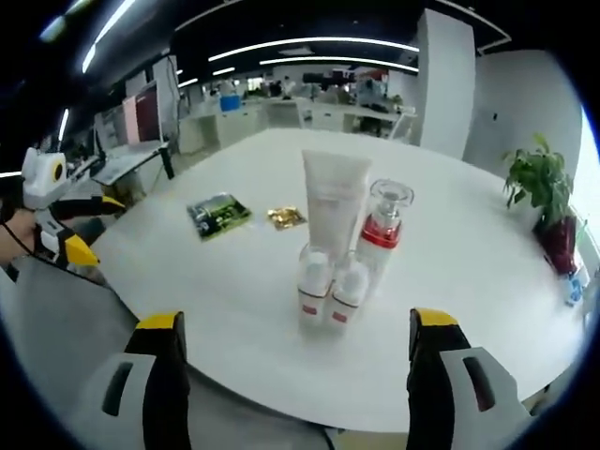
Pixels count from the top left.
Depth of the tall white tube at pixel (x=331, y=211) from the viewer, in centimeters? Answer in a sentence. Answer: Along the camera's viewing axis, the tall white tube at pixel (x=331, y=211) is 18.6 cm out.
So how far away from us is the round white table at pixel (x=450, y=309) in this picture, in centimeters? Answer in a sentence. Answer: From where the picture was taken, the round white table at pixel (x=450, y=309) is about 21.6 cm away.
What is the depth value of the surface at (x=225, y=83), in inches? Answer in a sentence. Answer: From where the picture was taken, the surface at (x=225, y=83) is about 146.6 in away.
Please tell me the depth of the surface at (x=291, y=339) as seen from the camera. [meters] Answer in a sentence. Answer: The surface at (x=291, y=339) appears at a camera distance of 0.213 m.
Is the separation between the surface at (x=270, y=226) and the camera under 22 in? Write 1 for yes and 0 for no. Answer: 1
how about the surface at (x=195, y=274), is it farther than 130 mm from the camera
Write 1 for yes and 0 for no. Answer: 1
